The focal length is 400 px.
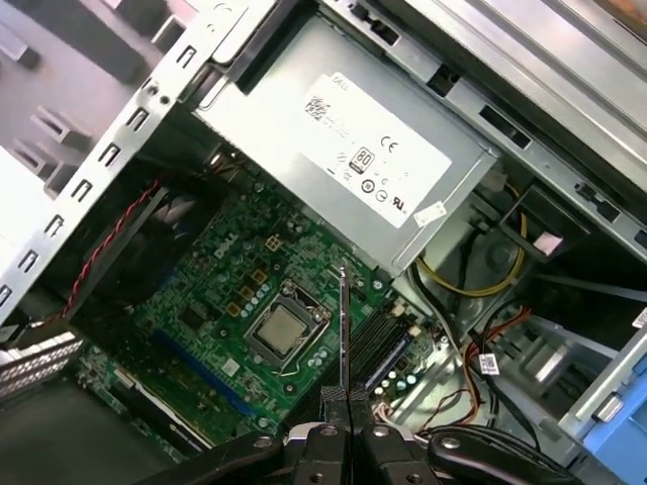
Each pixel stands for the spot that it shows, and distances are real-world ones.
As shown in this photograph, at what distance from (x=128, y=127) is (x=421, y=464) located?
186 mm

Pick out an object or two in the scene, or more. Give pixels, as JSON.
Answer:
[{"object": "stick", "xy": [344, 328]}]

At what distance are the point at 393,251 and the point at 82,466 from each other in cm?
28.4

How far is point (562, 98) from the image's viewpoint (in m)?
0.177

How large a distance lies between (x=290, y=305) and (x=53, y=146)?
0.830 feet

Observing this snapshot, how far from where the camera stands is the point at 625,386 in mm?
191

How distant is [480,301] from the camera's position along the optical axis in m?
0.348

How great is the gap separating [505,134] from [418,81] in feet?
0.159

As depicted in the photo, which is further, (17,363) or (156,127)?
(17,363)

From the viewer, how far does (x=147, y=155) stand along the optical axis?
0.223 metres

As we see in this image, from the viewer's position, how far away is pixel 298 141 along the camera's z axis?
202 millimetres

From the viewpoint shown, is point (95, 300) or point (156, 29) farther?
point (156, 29)

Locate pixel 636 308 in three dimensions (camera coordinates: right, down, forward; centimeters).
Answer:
(16.8, 3.3, 21.1)

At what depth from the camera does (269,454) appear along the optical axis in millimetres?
102

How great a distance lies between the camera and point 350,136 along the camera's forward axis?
0.655 feet

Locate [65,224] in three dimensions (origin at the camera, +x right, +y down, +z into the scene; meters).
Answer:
(-0.124, -0.011, 0.193)

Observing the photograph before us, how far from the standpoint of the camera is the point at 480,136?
195 mm

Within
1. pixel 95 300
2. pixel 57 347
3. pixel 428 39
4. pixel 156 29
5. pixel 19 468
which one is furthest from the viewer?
pixel 156 29
